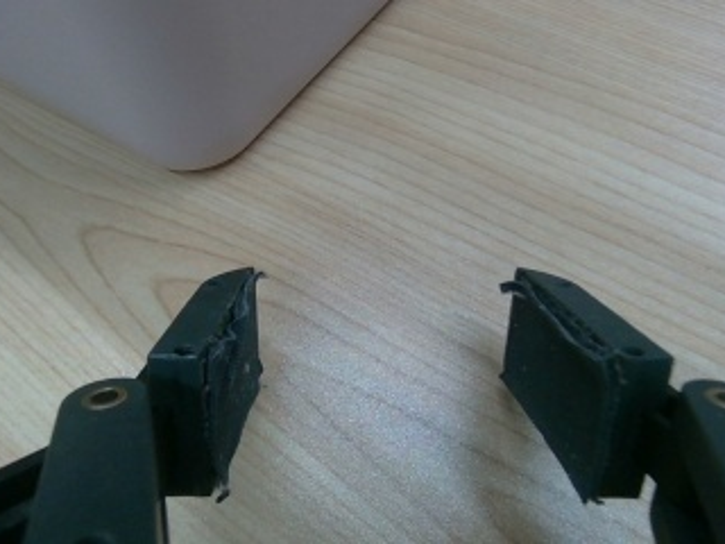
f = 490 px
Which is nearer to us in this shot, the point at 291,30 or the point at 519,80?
the point at 291,30

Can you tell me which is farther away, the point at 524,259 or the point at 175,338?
the point at 524,259

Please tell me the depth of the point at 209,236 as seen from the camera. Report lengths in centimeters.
approx. 13.0 cm

